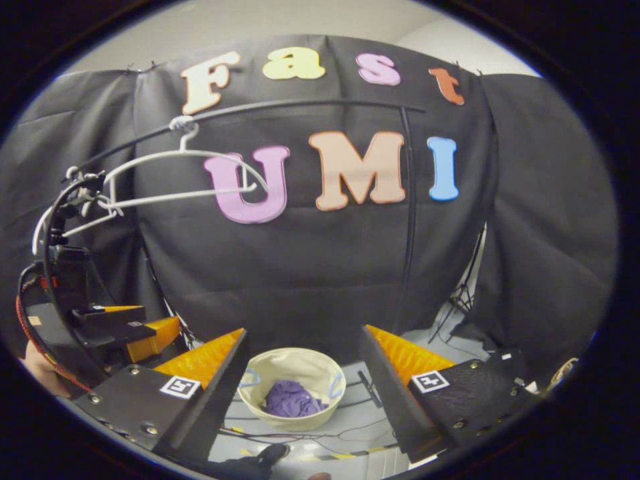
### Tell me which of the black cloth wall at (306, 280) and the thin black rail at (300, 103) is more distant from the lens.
the black cloth wall

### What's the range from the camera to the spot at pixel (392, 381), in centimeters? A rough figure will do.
8 centimeters

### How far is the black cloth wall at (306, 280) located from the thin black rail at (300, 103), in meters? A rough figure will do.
0.68 meters

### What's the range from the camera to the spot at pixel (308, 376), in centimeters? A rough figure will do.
71 centimeters

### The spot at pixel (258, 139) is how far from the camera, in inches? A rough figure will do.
25 inches

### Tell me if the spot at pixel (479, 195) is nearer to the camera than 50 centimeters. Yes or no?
no

